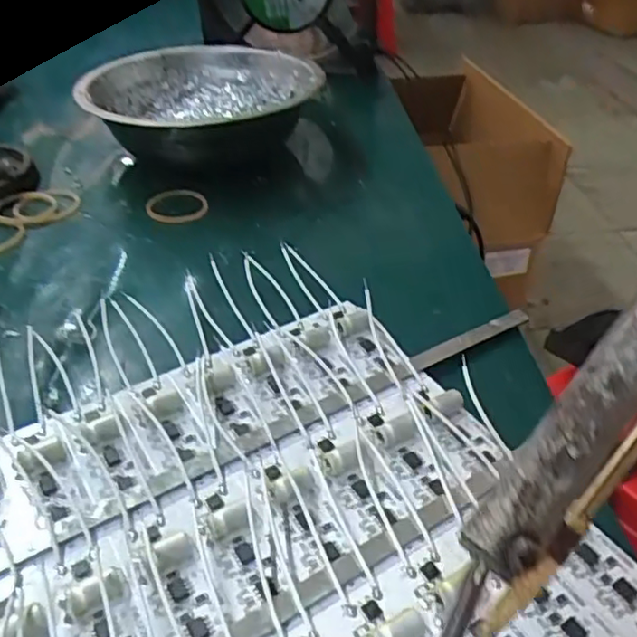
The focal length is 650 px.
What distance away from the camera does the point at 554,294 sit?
1.451m

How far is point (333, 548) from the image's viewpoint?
165mm

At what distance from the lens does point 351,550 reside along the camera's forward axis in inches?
6.42

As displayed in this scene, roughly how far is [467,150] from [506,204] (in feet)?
0.404

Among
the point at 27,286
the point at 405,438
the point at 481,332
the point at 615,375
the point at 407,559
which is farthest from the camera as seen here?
the point at 27,286

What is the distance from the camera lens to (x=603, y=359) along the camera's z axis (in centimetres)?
12.5

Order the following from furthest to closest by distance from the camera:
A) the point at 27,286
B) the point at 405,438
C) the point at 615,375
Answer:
the point at 27,286 → the point at 405,438 → the point at 615,375

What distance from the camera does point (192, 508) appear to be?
0.174 meters

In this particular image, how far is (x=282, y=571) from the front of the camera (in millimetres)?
160

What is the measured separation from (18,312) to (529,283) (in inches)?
51.66

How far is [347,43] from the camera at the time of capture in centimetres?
51.5

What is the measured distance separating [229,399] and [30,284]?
0.117m

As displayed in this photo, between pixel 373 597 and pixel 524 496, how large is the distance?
0.057m

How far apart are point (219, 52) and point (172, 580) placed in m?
0.339

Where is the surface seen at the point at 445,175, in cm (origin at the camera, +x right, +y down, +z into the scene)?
(18.8, -21.3, 95.9)

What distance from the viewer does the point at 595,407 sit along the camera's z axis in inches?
4.76

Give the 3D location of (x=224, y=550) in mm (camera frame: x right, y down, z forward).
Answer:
(-24, 59, 165)

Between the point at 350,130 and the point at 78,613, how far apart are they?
0.427m

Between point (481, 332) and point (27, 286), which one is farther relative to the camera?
point (27, 286)

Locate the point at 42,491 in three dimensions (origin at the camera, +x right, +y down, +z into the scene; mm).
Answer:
(-76, 47, 177)

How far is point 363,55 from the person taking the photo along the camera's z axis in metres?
0.502

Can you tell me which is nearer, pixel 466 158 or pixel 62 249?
pixel 62 249
